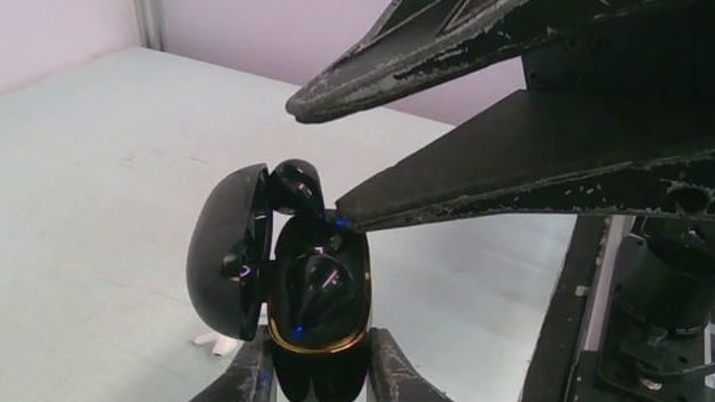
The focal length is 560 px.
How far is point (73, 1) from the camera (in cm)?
76.6
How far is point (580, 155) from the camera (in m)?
0.124
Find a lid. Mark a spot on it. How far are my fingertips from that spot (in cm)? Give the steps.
Where the fingertips would meet: at (328, 338), depth ≈ 14.9 cm
Lid: at (232, 234), depth ≈ 11.5 cm
Forward = object depth − fingertip depth = 11.5 − 14.9 = -3.4 cm
Right of the fingertips ≈ -1.9 cm
Down from the fingertips ≈ -2.5 cm
Distance = √(forward² + right² + down²) = √((-3.4)² + (-1.9)² + (-2.5)²) = 4.6 cm
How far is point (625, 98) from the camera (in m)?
0.138
